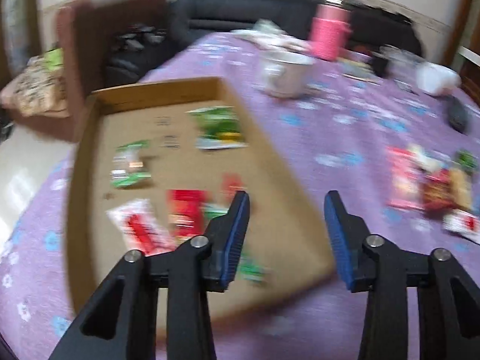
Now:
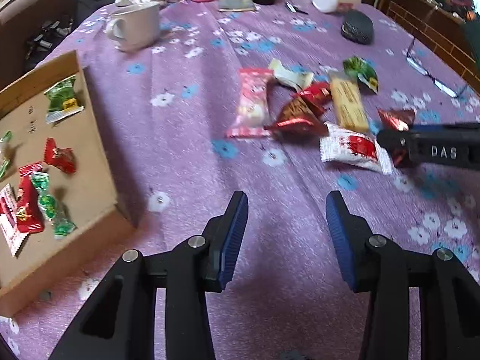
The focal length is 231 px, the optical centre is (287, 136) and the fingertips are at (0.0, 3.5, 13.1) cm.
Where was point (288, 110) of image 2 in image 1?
[429, 190]
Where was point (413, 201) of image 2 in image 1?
out of view
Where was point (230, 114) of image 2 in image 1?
[388, 186]
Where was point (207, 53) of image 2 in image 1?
[357, 123]
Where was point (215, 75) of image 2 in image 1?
[369, 148]
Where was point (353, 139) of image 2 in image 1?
[464, 217]
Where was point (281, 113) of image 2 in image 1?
[424, 192]
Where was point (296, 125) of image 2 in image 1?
[436, 203]
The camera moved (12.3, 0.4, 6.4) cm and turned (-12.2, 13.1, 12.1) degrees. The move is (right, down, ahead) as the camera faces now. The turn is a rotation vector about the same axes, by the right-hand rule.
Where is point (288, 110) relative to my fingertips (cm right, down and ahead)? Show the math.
In image 1: (429, 190)
Lens distortion: too large to triangulate
Depth by eye: about 20.9 cm
Right of the camera = (x - centre x) * depth / focal length = (288 - 287) * 20.9 / 231 = 0.1 cm
Down from the camera = (y - centre y) * depth / focal length = (110 - 136) * 20.9 / 231 = -2.4 cm
From the fingertips = (right, down, depth) - fingertips = (0.1, -2.4, 20.9) - (0.0, 3.5, 13.1) = (0.1, -5.9, 7.8) cm
Between the fingers? no
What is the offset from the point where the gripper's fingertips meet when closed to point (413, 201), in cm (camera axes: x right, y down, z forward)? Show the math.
In image 1: out of view, so can't triangulate
Depth by eye: about 18.4 cm
Right of the camera: about 11.7 cm
Down from the camera: about 6.1 cm
From the fingertips = (right, down, depth) - fingertips = (11.7, 6.1, 18.4) - (0.0, 3.5, 13.1) = (11.7, 2.6, 5.3) cm
Between the fingers? no
